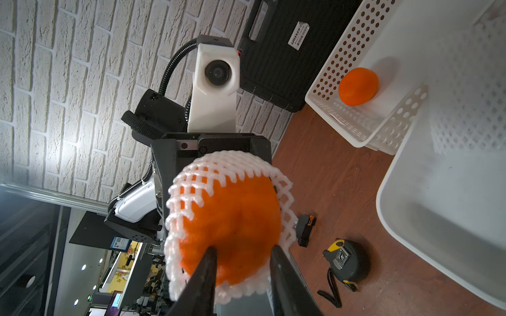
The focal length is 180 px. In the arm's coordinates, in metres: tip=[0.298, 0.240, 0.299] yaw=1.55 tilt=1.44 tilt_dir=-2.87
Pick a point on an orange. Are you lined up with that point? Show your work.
Orange: at (359, 84)
Going straight down, the gripper lands: right of the picture
Gap right in the picture ≈ 0.045 m, after correcting for the viewing angle (in raw pixels, the point is left of the landing spot)
Gap up in the picture ≈ 0.330 m
Picture right, in the arm's axes = (cos(yaw), sin(yaw)) = (cos(1.55), sin(1.55)) = (0.021, 1.000)
Picture up, in the arm's axes = (-sin(yaw), cos(yaw)) = (-1.000, 0.021)
Move = gap right × picture right + gap up × picture up = 0.045 × (0.021, 1.000) + 0.330 × (-1.000, 0.021) = (-0.329, 0.052) m
New position = tip + move = (0.298, 0.240) + (-0.329, 0.052) = (-0.031, 0.292) m
Distance to move = √((-0.329)² + 0.052²) = 0.333 m
Lined up (within 0.02 m)? 0.333 ≥ 0.02, so no
